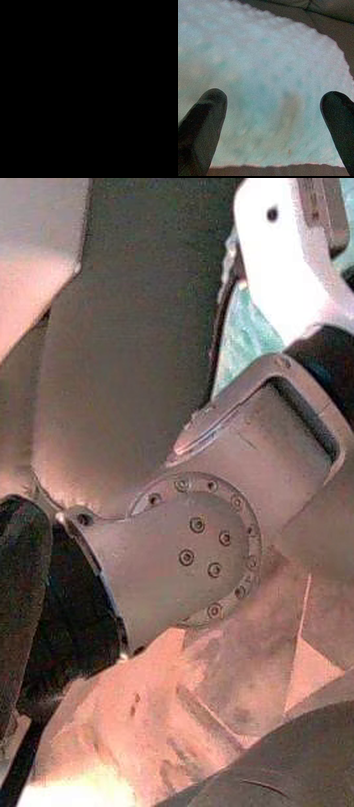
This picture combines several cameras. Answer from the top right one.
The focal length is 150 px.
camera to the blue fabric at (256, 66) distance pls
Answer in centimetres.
13.1 centimetres.

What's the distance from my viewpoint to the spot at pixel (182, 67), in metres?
0.103 metres.

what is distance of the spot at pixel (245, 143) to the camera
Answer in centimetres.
12.2 centimetres.

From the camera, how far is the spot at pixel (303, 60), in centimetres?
16.3 centimetres.

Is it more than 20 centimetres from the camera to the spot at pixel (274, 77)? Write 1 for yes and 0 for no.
0

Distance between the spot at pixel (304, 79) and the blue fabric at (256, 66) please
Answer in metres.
0.054 metres.

